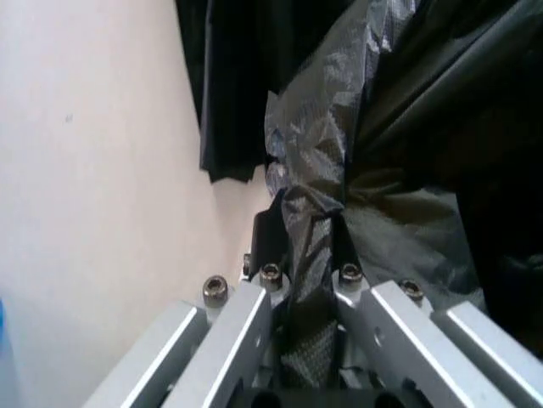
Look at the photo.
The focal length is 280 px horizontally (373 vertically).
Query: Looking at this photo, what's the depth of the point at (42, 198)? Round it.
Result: That's 13in.
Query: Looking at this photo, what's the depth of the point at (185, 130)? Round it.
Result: That's 14in.
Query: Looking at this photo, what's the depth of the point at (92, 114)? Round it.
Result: That's 13in.
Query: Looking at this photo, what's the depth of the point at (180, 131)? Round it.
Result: That's 14in.
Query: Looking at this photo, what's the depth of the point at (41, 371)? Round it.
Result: That's 15in.
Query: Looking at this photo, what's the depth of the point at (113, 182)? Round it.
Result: That's 14in.
